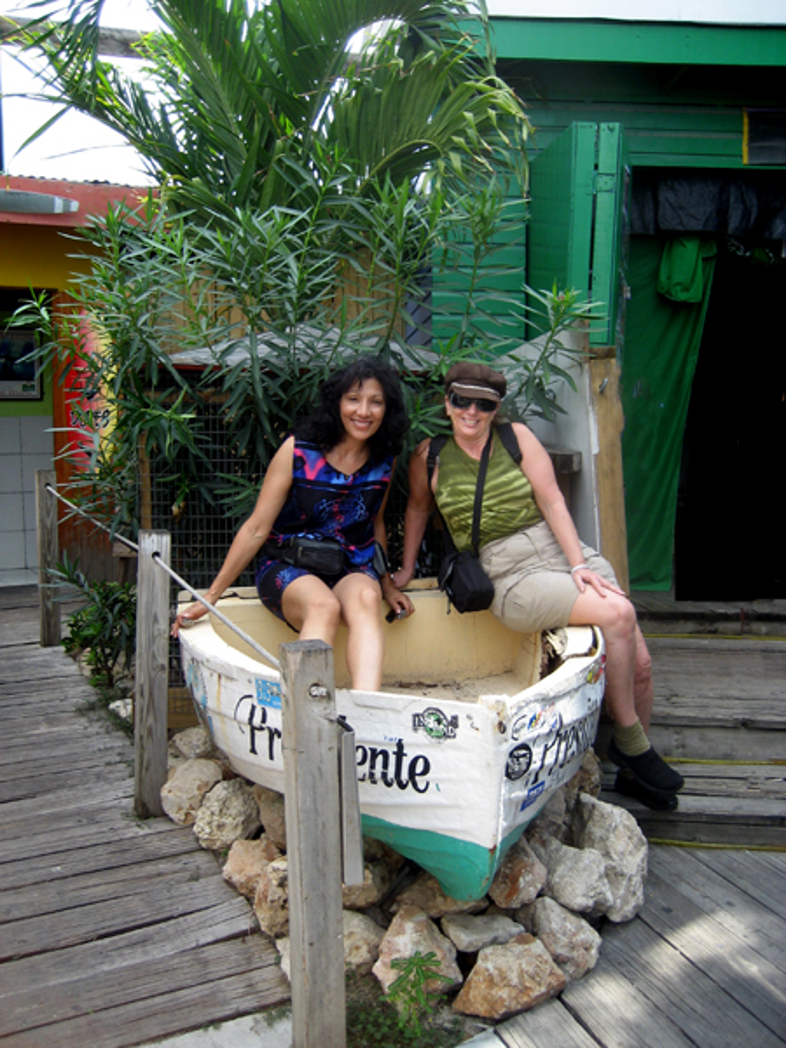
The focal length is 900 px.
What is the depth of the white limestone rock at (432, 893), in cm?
276.0
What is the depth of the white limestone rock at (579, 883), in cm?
284.6
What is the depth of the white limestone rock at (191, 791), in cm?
340.8
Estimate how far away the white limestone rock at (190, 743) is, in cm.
375.2
